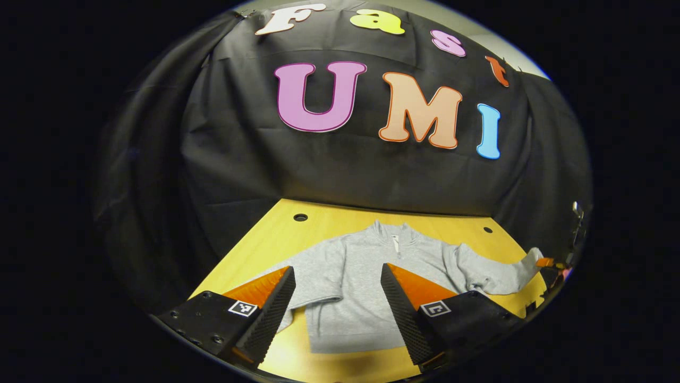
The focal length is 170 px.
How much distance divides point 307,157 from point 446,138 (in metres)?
0.532

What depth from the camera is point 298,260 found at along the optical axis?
0.384 metres

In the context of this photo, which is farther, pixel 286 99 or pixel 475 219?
pixel 475 219

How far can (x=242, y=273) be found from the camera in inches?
12.27

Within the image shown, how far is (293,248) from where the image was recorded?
16.78 inches

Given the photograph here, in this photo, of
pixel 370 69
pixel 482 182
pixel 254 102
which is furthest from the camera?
pixel 482 182

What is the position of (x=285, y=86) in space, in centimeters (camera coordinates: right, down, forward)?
(-18.9, -43.1, 45.6)

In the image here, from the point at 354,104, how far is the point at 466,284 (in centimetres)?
69.1

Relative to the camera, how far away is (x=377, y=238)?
0.496 m

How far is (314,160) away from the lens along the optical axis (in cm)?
60.3

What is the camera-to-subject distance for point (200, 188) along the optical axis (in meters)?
0.526

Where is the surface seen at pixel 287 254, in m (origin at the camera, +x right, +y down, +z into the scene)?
(-0.136, 0.172, 0.403)

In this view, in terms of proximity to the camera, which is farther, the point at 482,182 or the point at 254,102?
the point at 482,182

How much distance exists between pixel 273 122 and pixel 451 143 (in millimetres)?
670

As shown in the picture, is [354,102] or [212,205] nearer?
[354,102]

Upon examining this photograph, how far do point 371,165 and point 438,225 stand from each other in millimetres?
375

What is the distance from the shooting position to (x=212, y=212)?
58.1 cm

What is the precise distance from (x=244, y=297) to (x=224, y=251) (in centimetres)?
82.5

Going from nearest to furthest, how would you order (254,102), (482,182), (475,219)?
(254,102) → (482,182) → (475,219)

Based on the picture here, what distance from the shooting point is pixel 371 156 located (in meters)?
0.577

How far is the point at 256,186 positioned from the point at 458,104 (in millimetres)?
889

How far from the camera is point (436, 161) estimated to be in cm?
55.8

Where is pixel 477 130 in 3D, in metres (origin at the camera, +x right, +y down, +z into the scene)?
(0.561, -0.300, 0.474)
